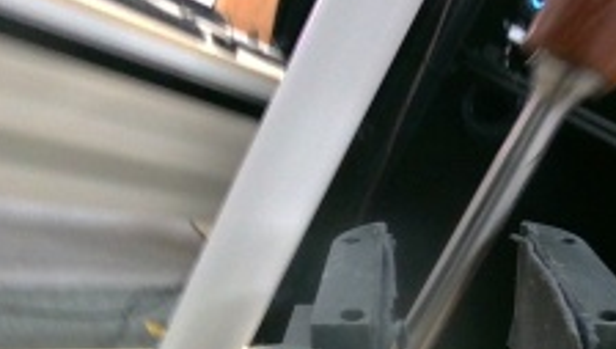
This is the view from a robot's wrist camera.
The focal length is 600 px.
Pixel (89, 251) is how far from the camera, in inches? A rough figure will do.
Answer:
71 in or so.
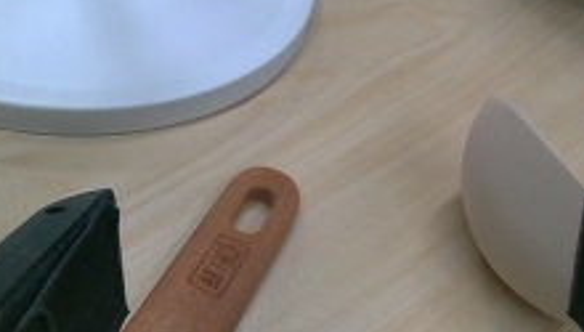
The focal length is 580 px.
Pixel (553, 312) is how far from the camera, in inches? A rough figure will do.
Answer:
7 in or so.
